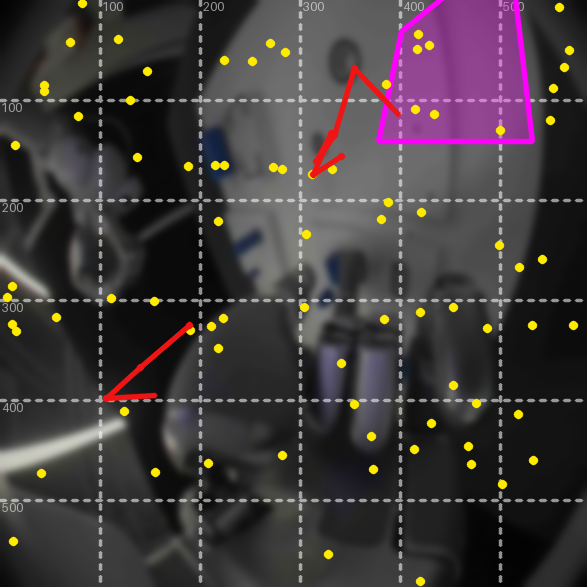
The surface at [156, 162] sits 88.0 centimeters from the camera.
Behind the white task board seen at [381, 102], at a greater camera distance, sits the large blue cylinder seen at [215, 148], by 13.2 centimeters.
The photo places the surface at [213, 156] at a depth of 21.0 centimeters.
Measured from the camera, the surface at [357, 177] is 11.0 centimeters away.
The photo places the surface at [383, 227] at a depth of 12.1 centimeters.
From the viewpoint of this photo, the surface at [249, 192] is 23.8 centimeters away.
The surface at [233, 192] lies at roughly 27.4 centimeters from the camera.
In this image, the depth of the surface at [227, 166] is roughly 22.3 centimeters.
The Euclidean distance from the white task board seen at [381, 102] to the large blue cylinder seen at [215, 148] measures 21.1 centimeters.
